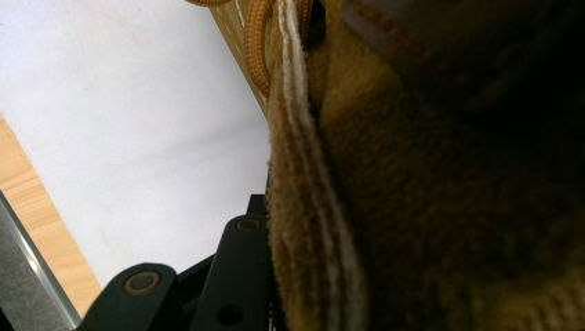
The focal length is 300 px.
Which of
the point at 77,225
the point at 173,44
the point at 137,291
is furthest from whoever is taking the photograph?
the point at 77,225

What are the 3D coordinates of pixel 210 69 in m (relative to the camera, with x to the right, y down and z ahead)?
(-0.046, -0.053, 0.166)

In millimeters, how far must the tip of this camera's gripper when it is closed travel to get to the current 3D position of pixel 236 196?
85

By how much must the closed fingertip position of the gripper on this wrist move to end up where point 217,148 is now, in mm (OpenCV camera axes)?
(-54, -18, 64)

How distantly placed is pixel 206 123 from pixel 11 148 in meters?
0.140

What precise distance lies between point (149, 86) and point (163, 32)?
3.0 centimetres

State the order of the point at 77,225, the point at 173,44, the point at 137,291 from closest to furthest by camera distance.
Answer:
the point at 137,291, the point at 173,44, the point at 77,225

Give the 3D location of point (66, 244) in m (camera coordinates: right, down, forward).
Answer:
(-0.161, 0.056, 0.211)

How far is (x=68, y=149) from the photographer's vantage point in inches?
7.05

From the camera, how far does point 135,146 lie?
0.583ft

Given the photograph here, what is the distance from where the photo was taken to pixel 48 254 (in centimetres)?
21.5

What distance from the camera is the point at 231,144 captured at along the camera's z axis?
0.177 metres

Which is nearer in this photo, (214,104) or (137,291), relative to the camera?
(137,291)

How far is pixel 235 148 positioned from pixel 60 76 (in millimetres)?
106

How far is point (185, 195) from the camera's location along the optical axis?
18.5 centimetres

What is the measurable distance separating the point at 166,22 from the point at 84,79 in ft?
0.189

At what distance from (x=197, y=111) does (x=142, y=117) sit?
1.30 inches

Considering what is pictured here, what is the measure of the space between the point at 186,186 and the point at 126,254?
0.065 metres

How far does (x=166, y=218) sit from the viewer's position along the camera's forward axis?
0.190 meters

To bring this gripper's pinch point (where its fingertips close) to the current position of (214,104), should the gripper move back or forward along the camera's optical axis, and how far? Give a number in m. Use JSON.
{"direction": "forward", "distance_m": 0.057}

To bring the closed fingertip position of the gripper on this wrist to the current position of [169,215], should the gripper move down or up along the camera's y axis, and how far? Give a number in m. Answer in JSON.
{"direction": "down", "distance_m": 0.024}

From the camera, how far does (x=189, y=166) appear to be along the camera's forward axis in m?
0.180

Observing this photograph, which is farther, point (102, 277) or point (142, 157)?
point (102, 277)

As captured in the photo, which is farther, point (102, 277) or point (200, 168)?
point (102, 277)

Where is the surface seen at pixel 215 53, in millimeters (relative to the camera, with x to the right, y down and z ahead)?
(-42, -62, 164)

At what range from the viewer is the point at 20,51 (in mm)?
166

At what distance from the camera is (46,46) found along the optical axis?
164 millimetres
